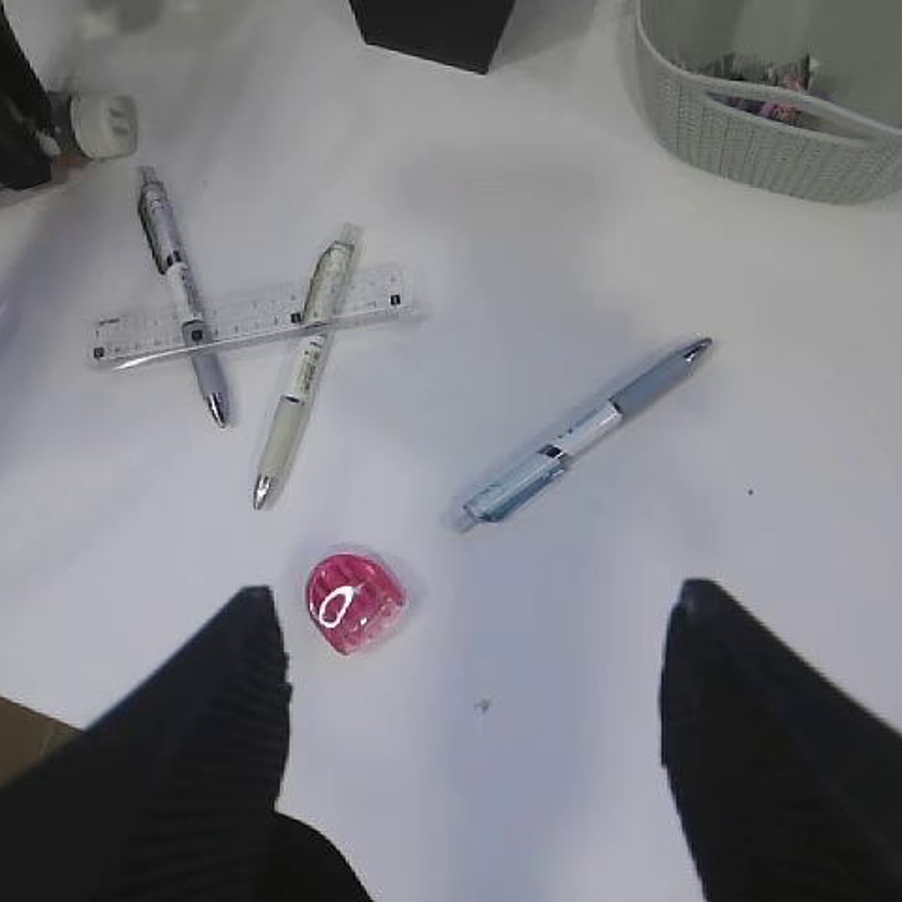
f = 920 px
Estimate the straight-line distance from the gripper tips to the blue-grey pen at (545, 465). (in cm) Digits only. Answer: 30.1
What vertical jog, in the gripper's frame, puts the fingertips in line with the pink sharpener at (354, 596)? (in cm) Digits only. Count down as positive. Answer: 16.8
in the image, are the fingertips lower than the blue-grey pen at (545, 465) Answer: yes
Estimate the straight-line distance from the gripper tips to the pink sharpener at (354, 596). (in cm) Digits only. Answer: 29.6
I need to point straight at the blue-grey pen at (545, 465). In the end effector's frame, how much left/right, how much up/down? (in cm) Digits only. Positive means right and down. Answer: (4.0, 12.1)
